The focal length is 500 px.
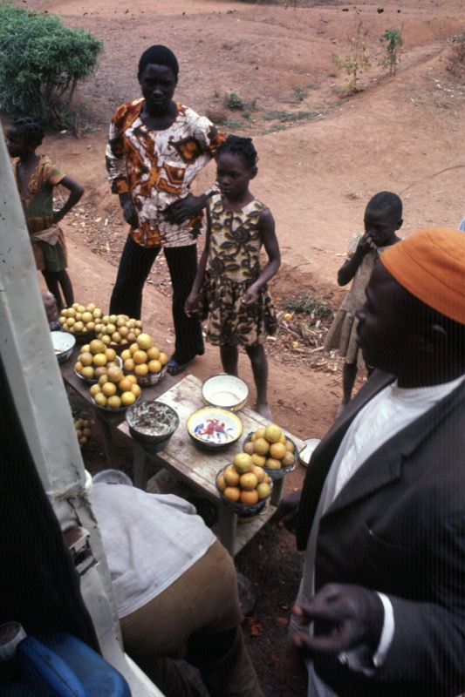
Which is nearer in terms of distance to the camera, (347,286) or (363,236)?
(363,236)

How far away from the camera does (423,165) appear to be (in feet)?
31.7

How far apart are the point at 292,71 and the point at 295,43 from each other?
2.00 m

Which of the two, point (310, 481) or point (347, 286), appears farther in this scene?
point (347, 286)

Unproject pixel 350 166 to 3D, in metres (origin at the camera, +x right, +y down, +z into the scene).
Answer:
(2.17, -3.36, 9.32)

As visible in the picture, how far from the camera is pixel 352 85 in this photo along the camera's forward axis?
1248cm

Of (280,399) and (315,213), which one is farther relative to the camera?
(315,213)

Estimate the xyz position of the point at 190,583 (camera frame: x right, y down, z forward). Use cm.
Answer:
(-14, 80, 173)

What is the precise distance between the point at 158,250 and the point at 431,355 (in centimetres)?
327

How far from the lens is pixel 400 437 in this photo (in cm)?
146

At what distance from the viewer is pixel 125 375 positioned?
346cm

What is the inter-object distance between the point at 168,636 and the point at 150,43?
666 inches

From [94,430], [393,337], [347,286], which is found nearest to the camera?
[393,337]

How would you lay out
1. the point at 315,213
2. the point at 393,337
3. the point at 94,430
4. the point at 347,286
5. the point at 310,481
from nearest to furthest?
the point at 393,337, the point at 310,481, the point at 94,430, the point at 347,286, the point at 315,213

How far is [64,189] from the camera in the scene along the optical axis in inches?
330

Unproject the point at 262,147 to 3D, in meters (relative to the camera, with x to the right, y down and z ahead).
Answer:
(0.54, -3.65, 9.16)

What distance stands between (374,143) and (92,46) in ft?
18.6

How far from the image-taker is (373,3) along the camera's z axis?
1930cm

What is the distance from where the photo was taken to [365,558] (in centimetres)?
148

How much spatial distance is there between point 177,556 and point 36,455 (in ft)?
3.33

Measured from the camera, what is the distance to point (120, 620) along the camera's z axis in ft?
5.32

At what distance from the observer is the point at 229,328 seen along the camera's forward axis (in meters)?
3.89

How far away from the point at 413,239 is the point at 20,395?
115 centimetres
